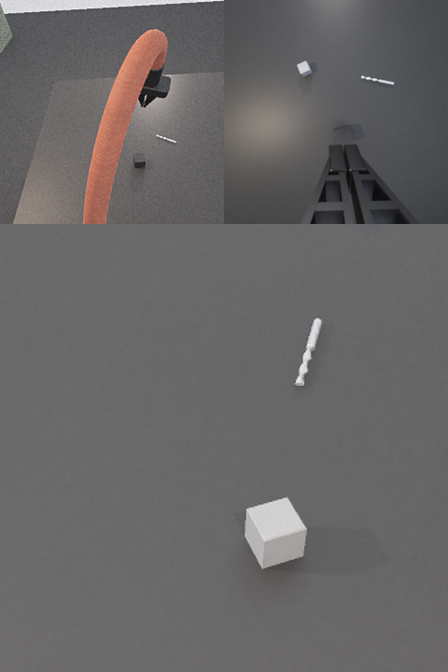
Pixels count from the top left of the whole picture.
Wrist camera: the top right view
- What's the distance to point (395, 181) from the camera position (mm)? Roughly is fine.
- 367 millimetres
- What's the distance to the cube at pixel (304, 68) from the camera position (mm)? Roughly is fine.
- 352 millimetres
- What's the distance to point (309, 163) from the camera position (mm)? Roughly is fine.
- 378 millimetres
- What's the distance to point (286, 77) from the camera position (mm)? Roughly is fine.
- 383 millimetres
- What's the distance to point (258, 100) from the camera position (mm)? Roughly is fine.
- 386 millimetres
